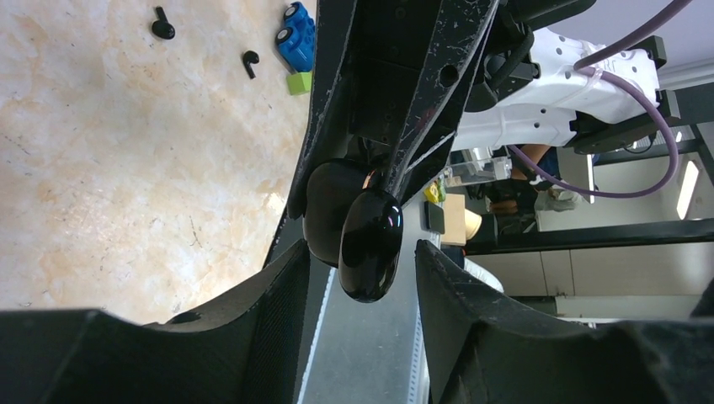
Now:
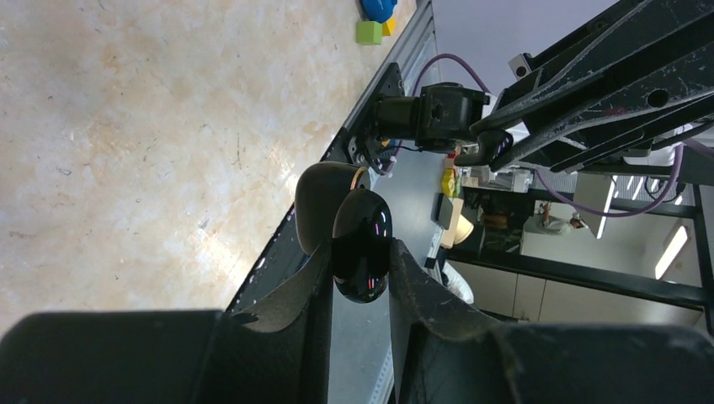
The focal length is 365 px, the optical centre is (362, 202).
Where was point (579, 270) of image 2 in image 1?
[601, 231]
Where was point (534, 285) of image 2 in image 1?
[560, 258]
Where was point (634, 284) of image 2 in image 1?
[659, 231]
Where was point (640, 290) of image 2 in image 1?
[666, 236]
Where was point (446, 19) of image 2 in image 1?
hidden
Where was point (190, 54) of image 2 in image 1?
[123, 163]
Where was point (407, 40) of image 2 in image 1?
hidden
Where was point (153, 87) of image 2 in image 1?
[94, 203]
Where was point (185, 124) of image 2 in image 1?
[134, 226]
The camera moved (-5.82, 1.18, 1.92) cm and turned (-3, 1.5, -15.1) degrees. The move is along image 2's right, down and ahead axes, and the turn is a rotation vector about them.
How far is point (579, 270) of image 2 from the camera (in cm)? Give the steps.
In image 1: (601, 231)
Lens distortion: small
Without the rotation = (601, 231) rotated by (3, -1.5, 15.1) degrees = (573, 270)
Disparity in x = 573 - 579 = -6 px, too small to triangulate
Depth ≈ 412.2 cm
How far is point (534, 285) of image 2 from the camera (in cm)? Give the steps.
In image 1: (560, 258)
Lens distortion: small
Without the rotation = (560, 258) rotated by (3, -1.5, 15.1) degrees = (528, 285)
Disparity in x = 528 - 534 = -6 px, too small to triangulate
Depth ≈ 421.0 cm
